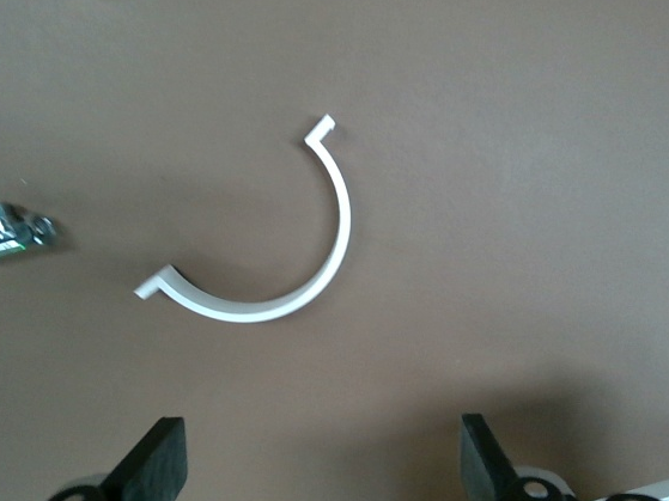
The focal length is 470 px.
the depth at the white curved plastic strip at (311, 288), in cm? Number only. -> 35.6
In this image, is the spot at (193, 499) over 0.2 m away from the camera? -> yes
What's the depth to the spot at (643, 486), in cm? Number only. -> 42.9
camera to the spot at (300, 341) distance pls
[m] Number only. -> 0.385
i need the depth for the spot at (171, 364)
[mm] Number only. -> 384
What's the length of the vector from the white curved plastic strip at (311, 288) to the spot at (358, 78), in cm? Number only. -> 16.2
